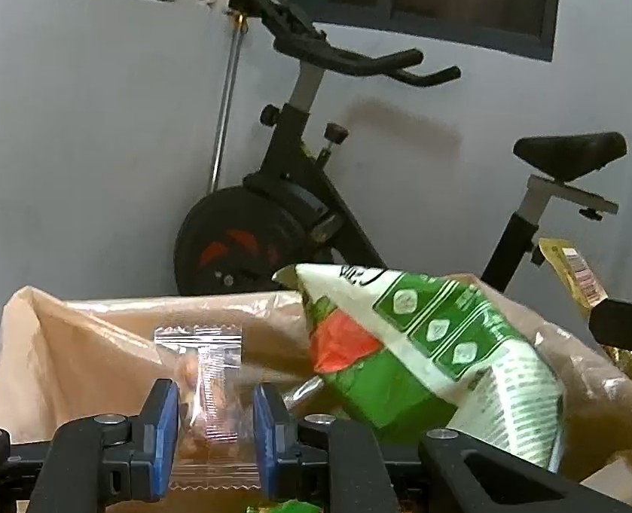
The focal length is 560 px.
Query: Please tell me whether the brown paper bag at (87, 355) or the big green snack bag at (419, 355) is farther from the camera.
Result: The brown paper bag.
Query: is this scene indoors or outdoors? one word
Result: Indoors
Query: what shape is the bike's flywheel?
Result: The flywheel is round, like a disc.
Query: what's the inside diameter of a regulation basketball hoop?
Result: 18 inches, about 46 cm
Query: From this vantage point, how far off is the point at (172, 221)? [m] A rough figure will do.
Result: 1.5 m.
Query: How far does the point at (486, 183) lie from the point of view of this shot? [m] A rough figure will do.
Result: 1.4 m.
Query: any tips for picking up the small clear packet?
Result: Pinch gently, don't crush the contents
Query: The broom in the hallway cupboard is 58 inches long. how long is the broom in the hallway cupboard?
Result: The broom is 58 inches long.
